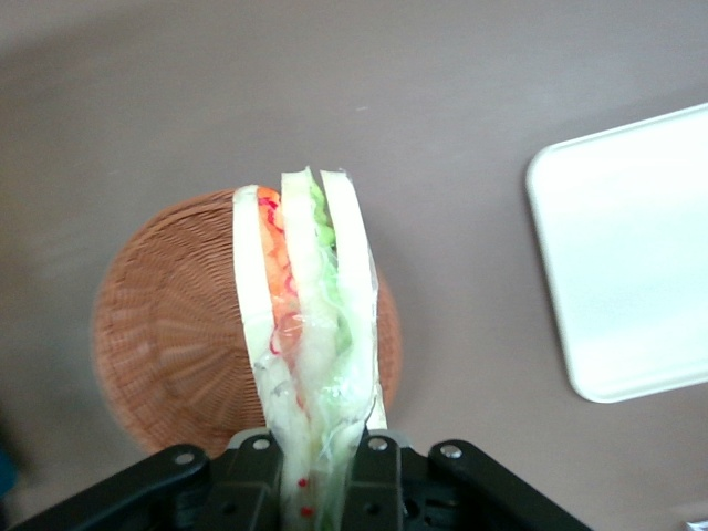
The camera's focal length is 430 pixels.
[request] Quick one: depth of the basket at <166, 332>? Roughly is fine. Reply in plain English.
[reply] The basket at <166, 332> sits about 45cm away.
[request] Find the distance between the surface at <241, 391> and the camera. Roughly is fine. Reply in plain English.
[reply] About 45cm from the camera.
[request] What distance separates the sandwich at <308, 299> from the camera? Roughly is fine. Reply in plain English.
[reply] Roughly 14cm.
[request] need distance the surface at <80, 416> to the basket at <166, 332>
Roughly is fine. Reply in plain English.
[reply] ~15cm
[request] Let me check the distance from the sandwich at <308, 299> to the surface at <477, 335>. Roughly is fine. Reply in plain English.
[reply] I'd say 34cm.
